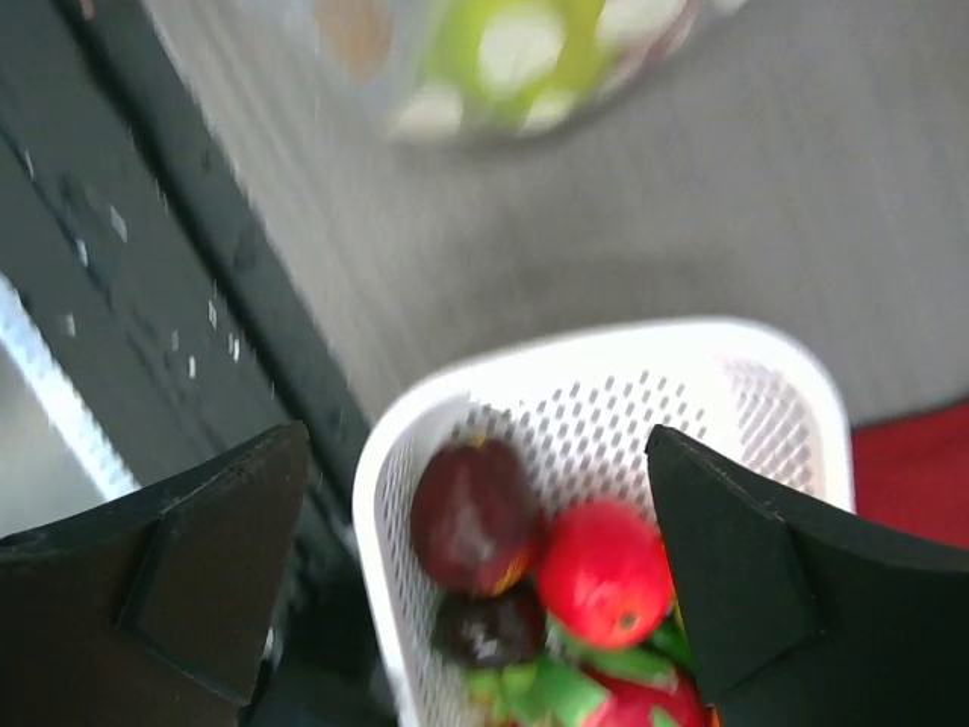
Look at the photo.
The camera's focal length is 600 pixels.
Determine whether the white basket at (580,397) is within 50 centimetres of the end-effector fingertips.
yes
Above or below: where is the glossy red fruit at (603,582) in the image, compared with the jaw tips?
below
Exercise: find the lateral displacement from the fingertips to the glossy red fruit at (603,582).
6.3 centimetres right
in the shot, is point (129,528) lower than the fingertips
yes
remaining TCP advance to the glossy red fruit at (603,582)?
2.8 centimetres
